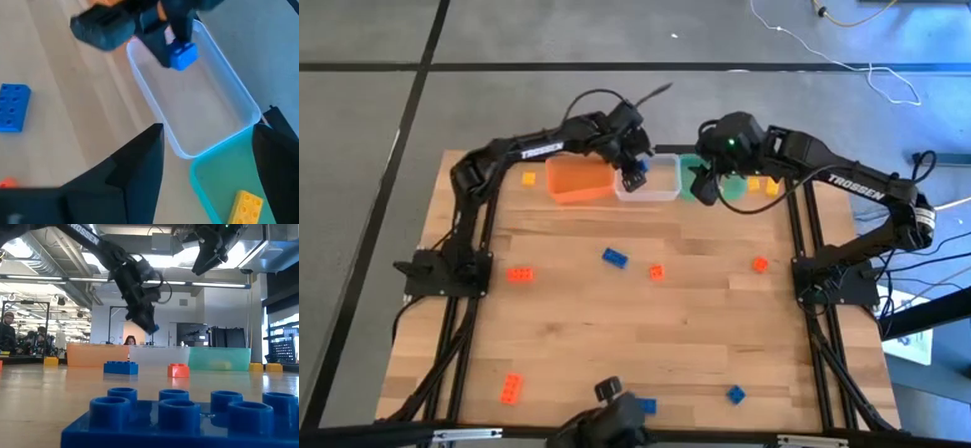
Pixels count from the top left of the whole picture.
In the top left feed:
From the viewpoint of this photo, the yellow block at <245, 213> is 34.0 cm away.
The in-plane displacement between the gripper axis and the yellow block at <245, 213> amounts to 7.7 cm to the right and 21.1 cm down.
